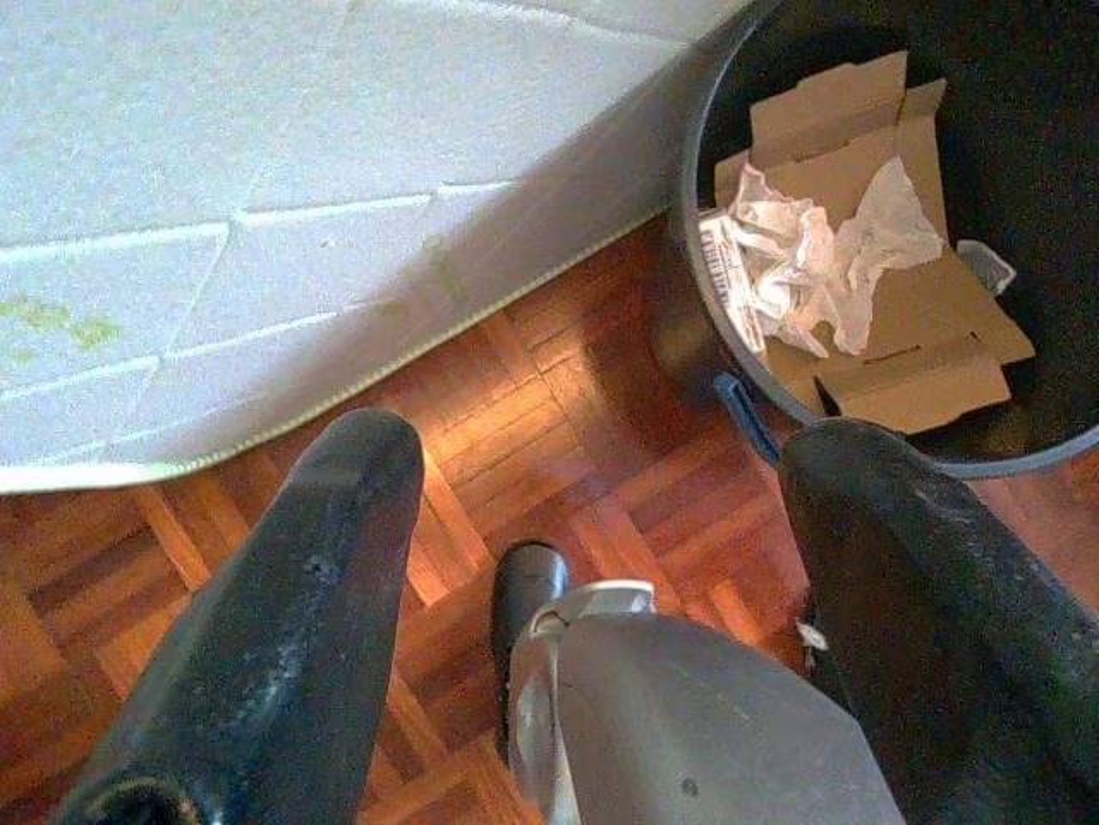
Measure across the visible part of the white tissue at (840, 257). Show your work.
Physical size: about 14.2 cm
Edges: (746, 262), (940, 253)
Apparent size = sqrt((940 - 746)^2 + (262 - 253)^2) = 194 px
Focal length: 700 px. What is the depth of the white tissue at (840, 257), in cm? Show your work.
Depth = focal length * physical size / apparent size = 700 * 14.2 / 194 = 51.2 cm
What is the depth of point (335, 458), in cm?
8.3
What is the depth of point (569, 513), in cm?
63.0
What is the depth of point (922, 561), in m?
0.068
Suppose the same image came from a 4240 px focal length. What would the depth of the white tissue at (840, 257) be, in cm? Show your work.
Depth = focal length * physical size / apparent size = 4240 * 14.2 / 194 = 310.4 cm
